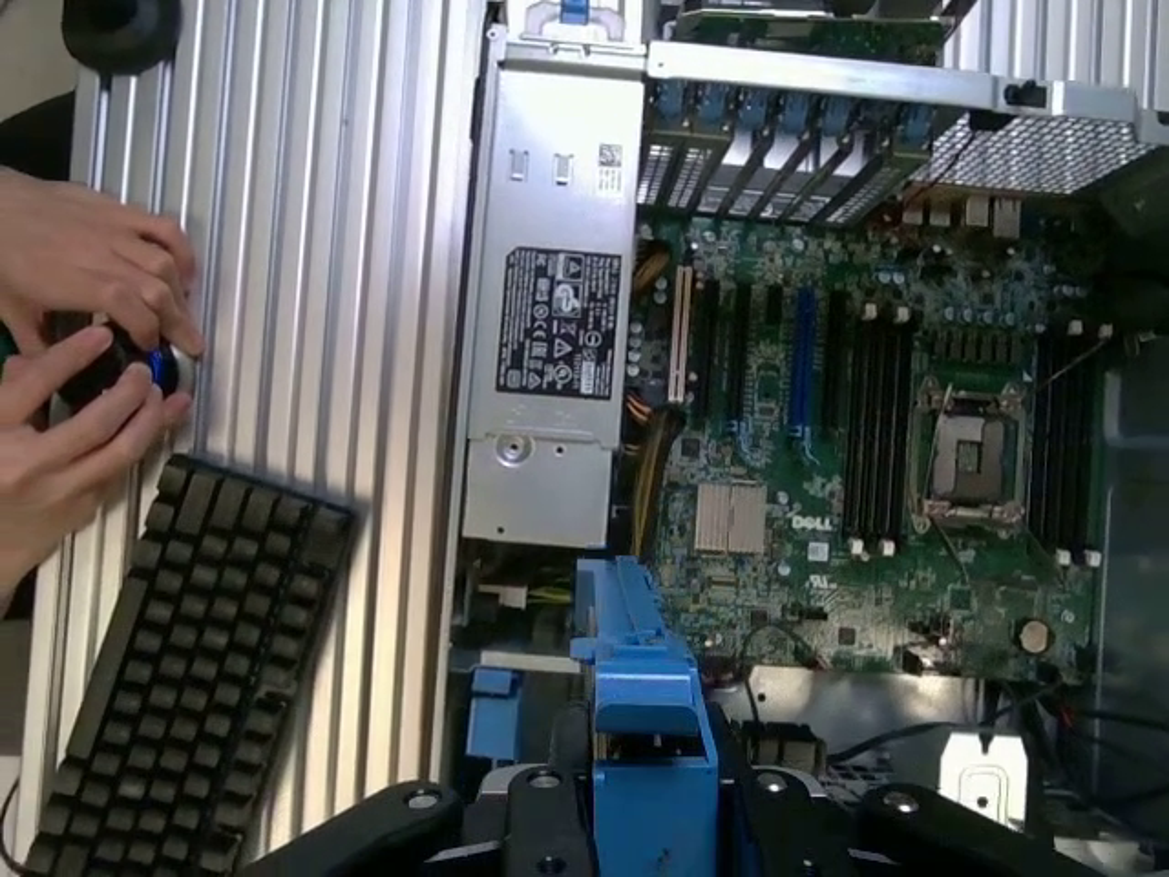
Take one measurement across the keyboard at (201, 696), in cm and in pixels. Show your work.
Real size ≈ 12.2 cm
Edges: (97, 659), (285, 726)
Apparent size = sqrt((285 - 97)^2 + (726 - 659)^2) = 200 px
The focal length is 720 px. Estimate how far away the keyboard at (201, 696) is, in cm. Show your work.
Distance from the camera = focal length * real size / apparent size = 720 * 12.2 / 200 = 43.9 cm
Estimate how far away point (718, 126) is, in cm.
35.6
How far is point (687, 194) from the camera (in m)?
0.436
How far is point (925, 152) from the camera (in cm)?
36.1
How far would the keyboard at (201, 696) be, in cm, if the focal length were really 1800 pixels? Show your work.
Distance from the camera = focal length * real size / apparent size = 1800 * 12.2 / 200 = 109.8 cm
